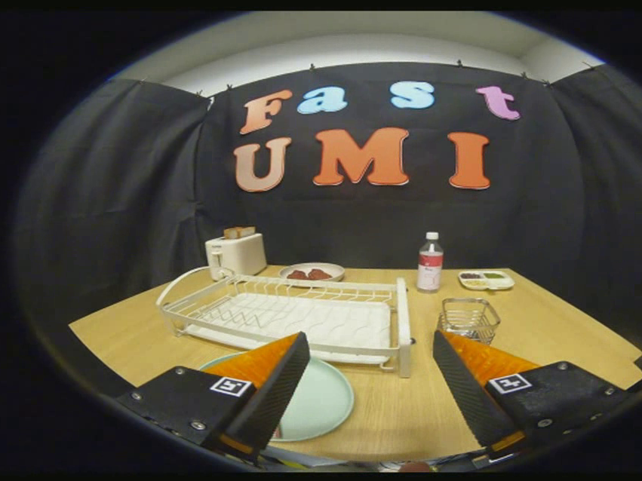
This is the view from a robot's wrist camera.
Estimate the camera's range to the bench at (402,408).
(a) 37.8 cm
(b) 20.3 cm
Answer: b
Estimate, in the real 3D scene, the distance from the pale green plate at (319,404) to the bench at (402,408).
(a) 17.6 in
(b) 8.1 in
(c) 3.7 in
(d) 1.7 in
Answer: c
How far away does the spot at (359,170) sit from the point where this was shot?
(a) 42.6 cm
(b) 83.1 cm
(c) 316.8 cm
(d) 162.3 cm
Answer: b
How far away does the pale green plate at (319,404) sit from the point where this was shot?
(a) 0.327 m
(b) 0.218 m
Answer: b
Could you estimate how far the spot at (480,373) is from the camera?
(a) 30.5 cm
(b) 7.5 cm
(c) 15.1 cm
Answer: b
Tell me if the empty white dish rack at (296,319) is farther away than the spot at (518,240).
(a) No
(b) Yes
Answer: a
